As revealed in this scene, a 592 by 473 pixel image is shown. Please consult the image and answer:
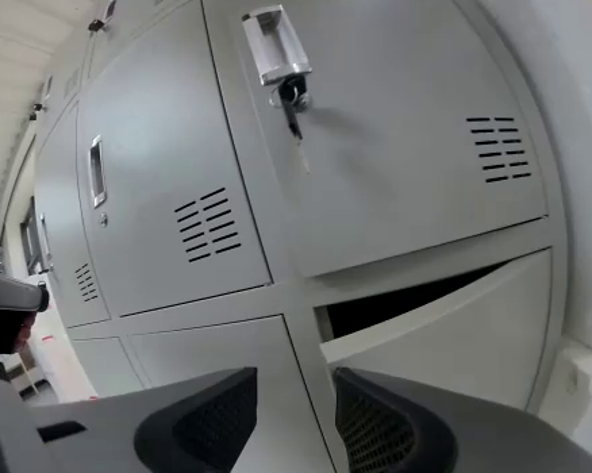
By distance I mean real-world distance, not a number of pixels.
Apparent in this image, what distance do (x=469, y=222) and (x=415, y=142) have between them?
0.077 m

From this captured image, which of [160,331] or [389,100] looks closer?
[389,100]

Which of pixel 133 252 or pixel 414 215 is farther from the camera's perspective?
pixel 133 252

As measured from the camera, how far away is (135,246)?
0.716ft

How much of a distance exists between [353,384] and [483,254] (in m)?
0.161

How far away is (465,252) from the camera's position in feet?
0.466

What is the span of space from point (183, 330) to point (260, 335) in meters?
0.102

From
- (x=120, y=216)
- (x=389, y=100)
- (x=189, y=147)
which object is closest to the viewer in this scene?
(x=389, y=100)

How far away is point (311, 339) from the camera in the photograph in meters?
0.177

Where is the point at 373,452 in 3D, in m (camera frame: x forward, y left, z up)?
(0.048, -0.030, -0.079)

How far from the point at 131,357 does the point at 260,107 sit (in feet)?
1.261

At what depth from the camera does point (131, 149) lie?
214mm

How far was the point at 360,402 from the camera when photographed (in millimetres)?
64

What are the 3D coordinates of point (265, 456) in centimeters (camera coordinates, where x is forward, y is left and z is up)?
(20.3, 4.9, -32.8)

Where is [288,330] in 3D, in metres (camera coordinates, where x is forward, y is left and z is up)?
(0.182, 0.007, -0.090)

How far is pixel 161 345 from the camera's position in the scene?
0.219 metres

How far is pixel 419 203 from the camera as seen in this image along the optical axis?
144 mm

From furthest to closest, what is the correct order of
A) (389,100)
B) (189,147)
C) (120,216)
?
(120,216) > (189,147) > (389,100)

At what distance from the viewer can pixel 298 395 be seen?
184 mm

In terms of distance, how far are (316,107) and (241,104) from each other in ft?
0.260

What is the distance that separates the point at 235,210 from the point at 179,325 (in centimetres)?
15.4

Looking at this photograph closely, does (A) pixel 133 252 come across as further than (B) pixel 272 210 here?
Yes

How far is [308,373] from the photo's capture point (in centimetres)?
18.0
